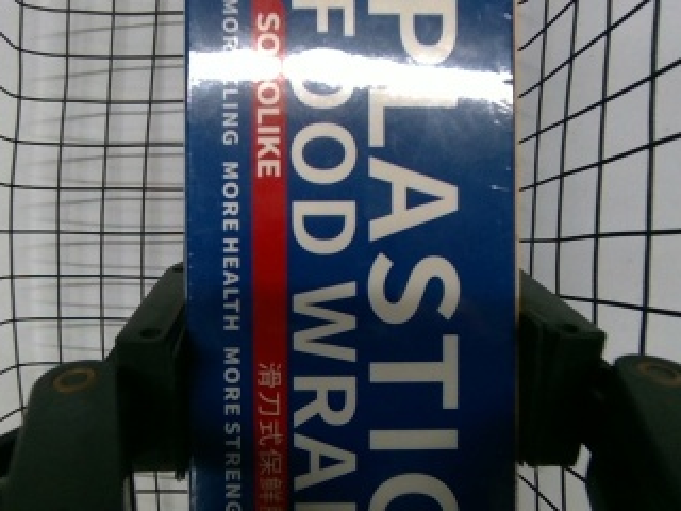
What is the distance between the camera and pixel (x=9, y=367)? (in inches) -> 5.3
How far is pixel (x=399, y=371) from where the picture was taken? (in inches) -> 2.6
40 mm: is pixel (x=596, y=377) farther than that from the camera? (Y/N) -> Y
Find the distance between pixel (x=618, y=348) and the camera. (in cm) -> 13.6
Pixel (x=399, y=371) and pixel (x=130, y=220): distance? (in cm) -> 10.1
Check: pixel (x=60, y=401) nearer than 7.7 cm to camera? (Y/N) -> Y
